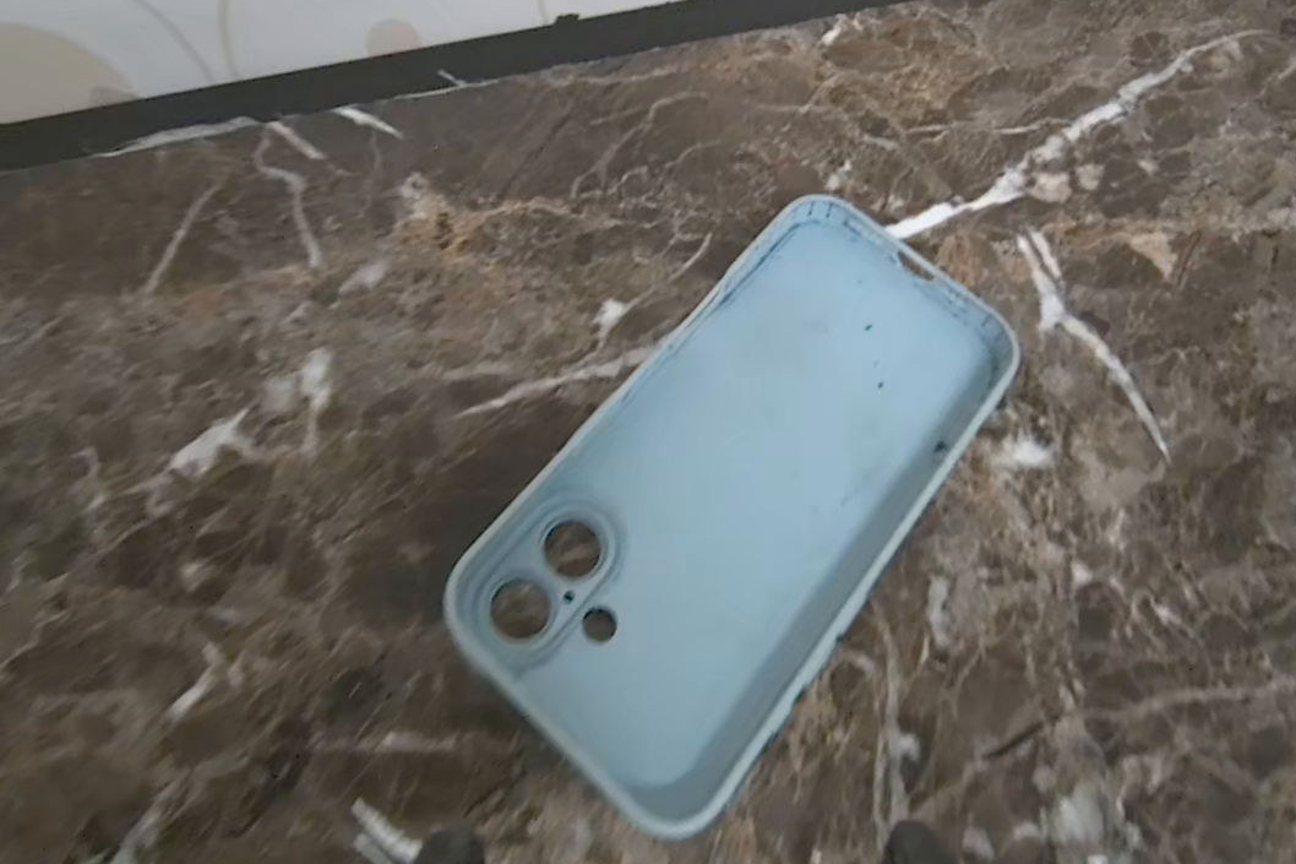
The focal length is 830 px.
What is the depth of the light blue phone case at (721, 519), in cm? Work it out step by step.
Real size ~ 15.1 cm
Edges: (548, 737), (926, 264)
Size in the image = sqrt((926 - 548)**2 + (737 - 264)**2) = 605 px
Depth = focal length * real size / size in the image = 830 * 15.1 / 605 = 20.7 cm
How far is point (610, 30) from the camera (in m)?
0.276
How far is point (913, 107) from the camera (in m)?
0.259
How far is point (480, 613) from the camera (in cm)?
18.7
